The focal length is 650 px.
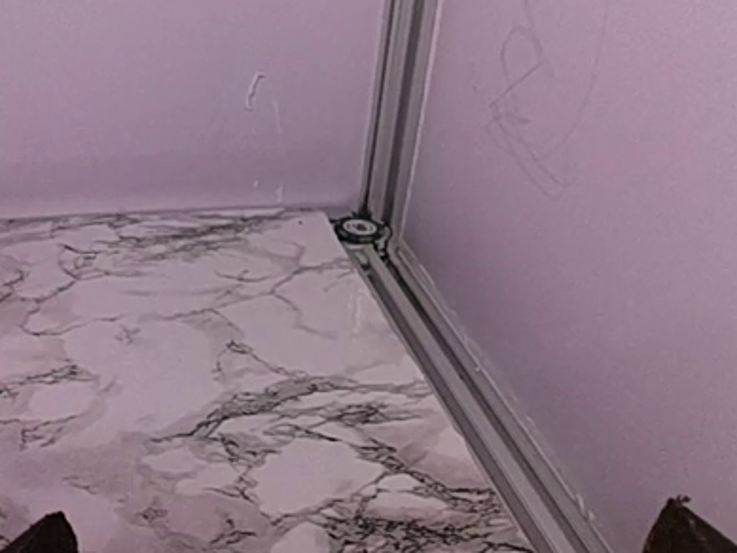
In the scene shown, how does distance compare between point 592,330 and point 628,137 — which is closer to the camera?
point 628,137

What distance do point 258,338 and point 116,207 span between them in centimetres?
21.0

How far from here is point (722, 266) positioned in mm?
237

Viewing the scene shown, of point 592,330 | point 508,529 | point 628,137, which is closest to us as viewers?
point 508,529

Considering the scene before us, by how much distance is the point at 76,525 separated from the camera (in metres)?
0.23

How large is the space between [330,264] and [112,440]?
201 millimetres

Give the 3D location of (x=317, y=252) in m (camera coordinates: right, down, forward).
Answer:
(-0.035, -0.016, 0.443)

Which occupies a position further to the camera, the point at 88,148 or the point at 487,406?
the point at 88,148

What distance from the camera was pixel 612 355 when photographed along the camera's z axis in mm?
306

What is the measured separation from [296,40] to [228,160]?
107 millimetres

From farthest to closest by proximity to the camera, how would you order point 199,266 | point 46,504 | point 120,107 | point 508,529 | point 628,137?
point 120,107 > point 199,266 > point 628,137 > point 508,529 > point 46,504

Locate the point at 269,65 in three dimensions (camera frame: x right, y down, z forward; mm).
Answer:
(-74, -159, 471)

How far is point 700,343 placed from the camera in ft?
0.82

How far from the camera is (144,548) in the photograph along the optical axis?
0.23m

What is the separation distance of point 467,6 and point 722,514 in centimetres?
34.7

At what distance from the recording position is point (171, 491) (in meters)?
0.25

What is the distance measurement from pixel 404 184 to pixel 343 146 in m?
0.06

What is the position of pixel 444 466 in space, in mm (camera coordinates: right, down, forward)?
(34, 87, 288)

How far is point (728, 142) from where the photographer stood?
22.9 centimetres

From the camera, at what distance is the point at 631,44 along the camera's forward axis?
10.84 inches

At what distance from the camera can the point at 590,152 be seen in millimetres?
313

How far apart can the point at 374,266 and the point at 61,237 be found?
22.0 centimetres
